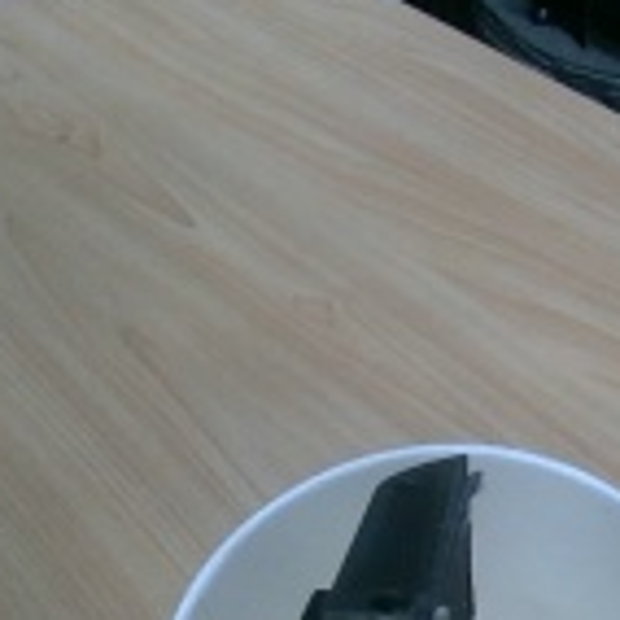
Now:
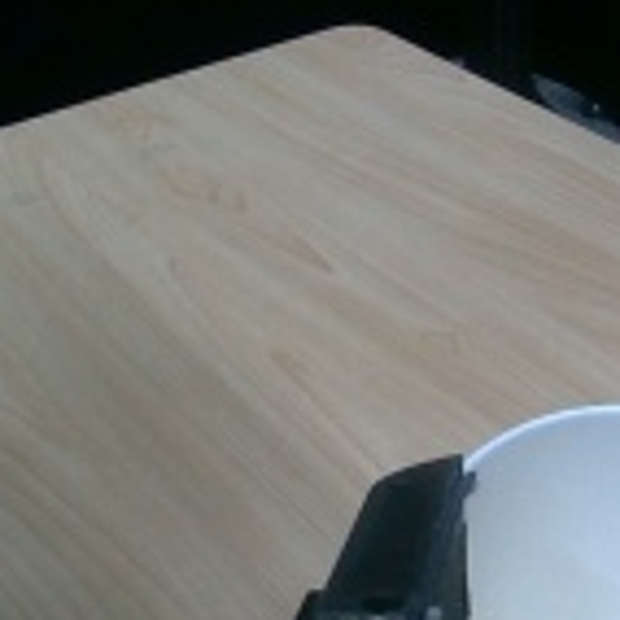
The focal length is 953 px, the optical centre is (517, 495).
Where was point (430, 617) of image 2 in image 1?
on the gripper
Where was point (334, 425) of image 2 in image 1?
[183, 414]
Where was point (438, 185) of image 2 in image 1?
[322, 119]
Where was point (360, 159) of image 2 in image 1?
[235, 89]
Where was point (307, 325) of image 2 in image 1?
[161, 292]
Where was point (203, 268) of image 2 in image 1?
[44, 225]
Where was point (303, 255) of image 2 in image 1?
[162, 207]
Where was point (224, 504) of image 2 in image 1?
[50, 515]
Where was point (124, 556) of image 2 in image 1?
out of view
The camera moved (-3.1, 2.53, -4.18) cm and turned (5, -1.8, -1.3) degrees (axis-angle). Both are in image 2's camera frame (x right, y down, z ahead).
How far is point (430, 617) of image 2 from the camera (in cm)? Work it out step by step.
In image 1: it moves with the camera, so can't triangulate
Depth ~ 7.5 cm
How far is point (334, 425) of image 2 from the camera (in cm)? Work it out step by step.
In image 1: (183, 414)
Lens distortion: small
Corrected for the turn = (183, 414) rotated by (-5, 1.8, 1.3) degrees = (218, 491)
Shift in x = 218 - 334 = -116 px
Pixels from centre = 218 - 517 = -299 px
Depth = (focal length * move right - pixels from centre * move ahead) / shift = (953 * (-3.1) - (-299) * (-4.18)) / (-116) = (-2954.3 - 1249.82) / (-116) = -4204.12 / (-116) = 36.2 cm
